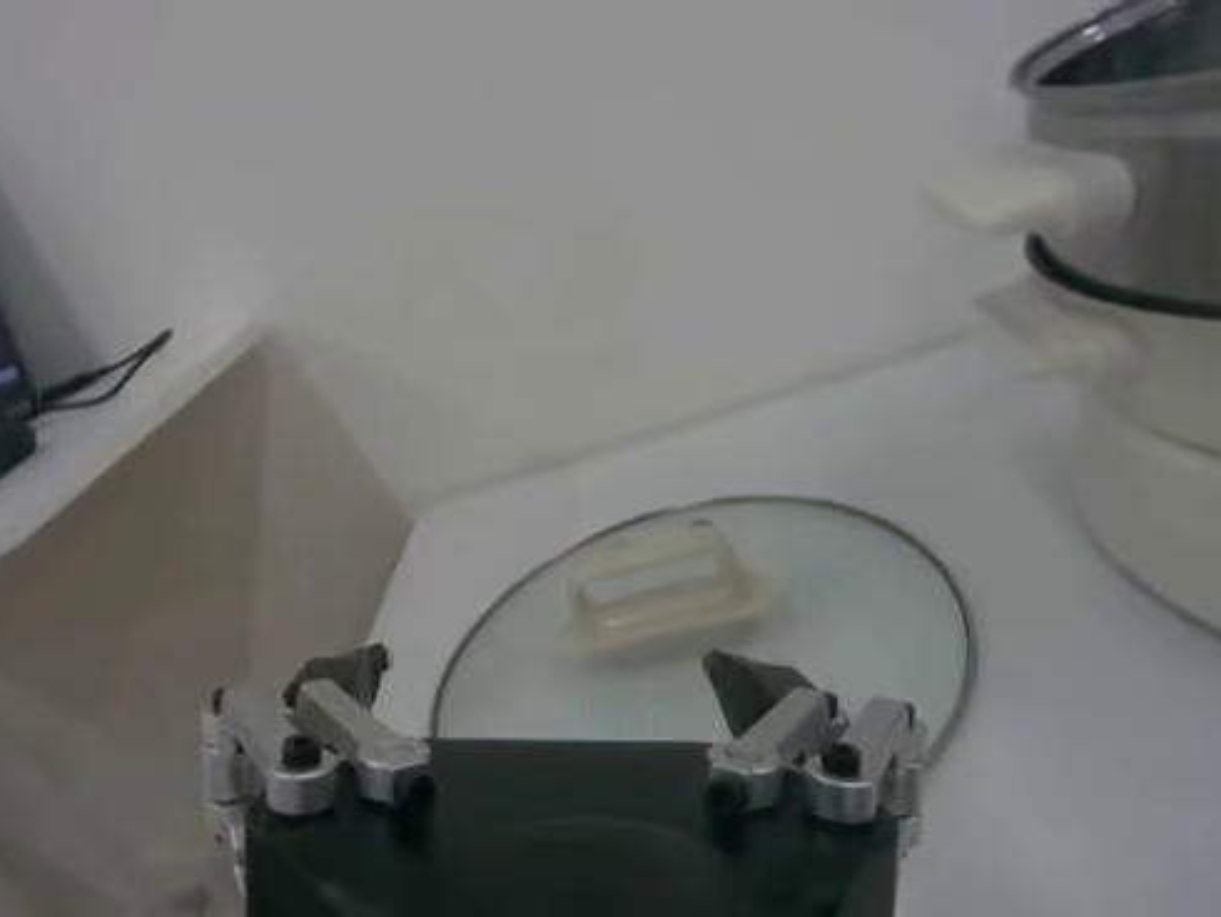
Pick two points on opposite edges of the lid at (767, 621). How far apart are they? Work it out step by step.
Physical span ≈ 27.5 cm
Edges: (487, 613), (970, 628)
Span in the image = √((970 − 487)² + (628 − 613)²) = 483 px
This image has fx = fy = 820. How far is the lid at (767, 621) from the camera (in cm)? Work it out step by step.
Distance from the camera = focal length × physical span ÷ span in the image = 820 × 27.5 ÷ 483 = 46.7 cm
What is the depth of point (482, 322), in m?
0.65
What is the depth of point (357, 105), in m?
0.60
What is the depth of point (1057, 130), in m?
0.29
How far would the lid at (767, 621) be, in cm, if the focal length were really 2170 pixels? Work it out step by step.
Distance from the camera = focal length × physical span ÷ span in the image = 2170 × 27.5 ÷ 483 = 123.6 cm
